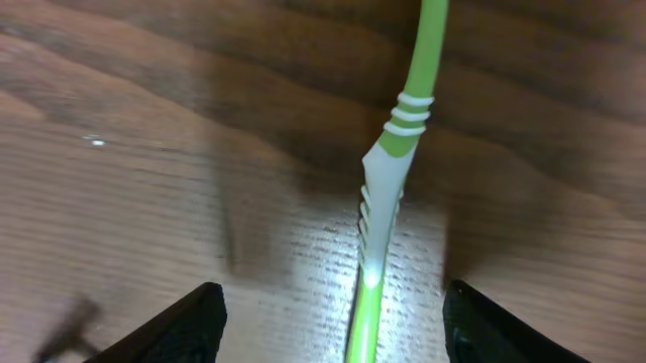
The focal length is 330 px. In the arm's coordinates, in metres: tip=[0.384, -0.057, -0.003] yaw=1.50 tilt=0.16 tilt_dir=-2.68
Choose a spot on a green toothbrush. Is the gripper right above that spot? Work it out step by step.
Green toothbrush: pixel (389, 156)
Where the gripper would land: (325, 278)
Error right in the image ≈ 0.016 m
Error up in the image ≈ 0.042 m
Image right, in the arm's axes = (cos(yaw), sin(yaw)) = (cos(1.50), sin(1.50)) = (0.071, 0.997)
Image up, in the arm's axes = (-sin(yaw), cos(yaw)) = (-0.997, 0.071)
Move = error right × image right + error up × image up = 0.016 × (0.071, 0.997) + 0.042 × (-0.997, 0.071) = (-0.041, 0.019) m
Goal = tip + move = (0.384, -0.057) + (-0.041, 0.019) = (0.343, -0.038) m
Distance to move = √((-0.041)² + 0.019²) = 0.045 m
Lined up (within 0.02 m)? 0.045 ≥ 0.02, so no
